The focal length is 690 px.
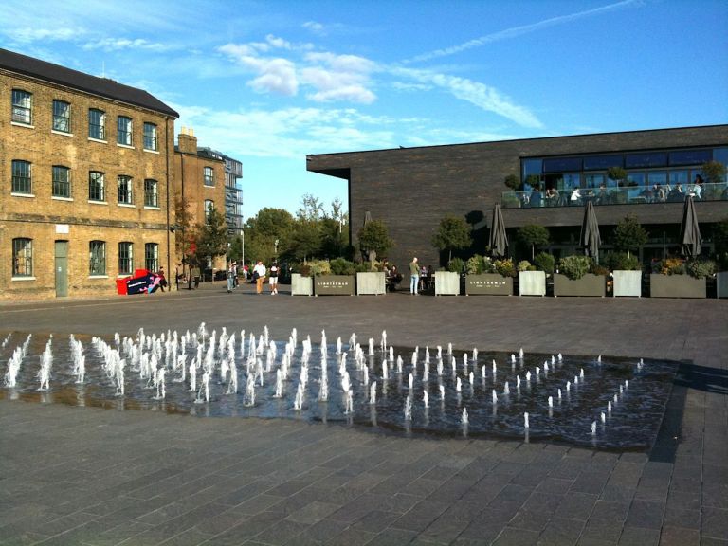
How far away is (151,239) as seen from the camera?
1622 inches

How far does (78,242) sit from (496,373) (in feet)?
102

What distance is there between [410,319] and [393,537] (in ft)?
51.3

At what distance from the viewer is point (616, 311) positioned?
69.7 feet

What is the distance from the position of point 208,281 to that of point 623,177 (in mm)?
35301

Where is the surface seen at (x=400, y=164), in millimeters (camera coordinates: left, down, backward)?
(-2273, -6760, -43281)

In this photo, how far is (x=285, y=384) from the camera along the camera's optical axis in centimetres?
969

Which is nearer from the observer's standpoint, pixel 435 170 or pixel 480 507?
pixel 480 507

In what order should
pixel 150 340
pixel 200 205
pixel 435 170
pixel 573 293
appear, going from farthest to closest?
pixel 200 205
pixel 435 170
pixel 573 293
pixel 150 340

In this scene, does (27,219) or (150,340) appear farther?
(27,219)

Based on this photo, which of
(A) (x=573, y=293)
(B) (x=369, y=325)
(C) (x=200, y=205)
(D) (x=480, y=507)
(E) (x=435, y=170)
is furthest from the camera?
(C) (x=200, y=205)

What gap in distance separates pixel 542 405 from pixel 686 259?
23262 mm

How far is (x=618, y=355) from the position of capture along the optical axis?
11875 mm

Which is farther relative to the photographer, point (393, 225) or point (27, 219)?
point (393, 225)

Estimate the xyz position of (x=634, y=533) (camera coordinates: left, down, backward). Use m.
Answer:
(-1.61, 1.54, -4.12)

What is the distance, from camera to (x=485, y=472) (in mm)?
5395

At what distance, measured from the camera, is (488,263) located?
31.3m

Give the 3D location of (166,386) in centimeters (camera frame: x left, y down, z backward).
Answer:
(276, 158, -970)

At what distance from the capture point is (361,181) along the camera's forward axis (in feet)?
145

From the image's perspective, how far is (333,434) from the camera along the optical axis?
6.71 m

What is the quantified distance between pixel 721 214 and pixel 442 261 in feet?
49.3

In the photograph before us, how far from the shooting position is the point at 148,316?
22.3m

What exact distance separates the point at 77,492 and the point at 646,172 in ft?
127
